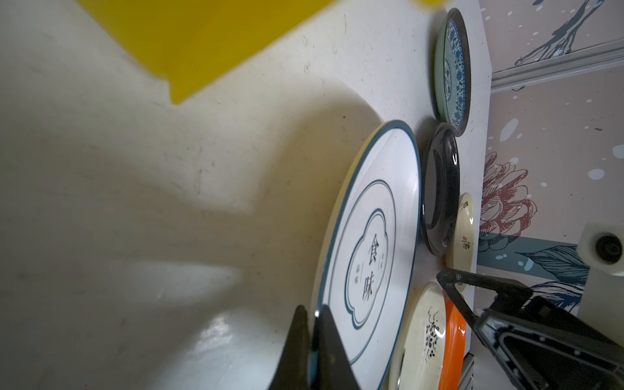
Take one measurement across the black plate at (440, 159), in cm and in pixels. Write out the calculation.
Physical span ≈ 14.5 cm
Edges: (440, 124), (440, 255)
Span in the image = 255 − 124 = 131 px
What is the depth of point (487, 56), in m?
0.570
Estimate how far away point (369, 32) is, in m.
0.168
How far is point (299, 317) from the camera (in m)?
0.084
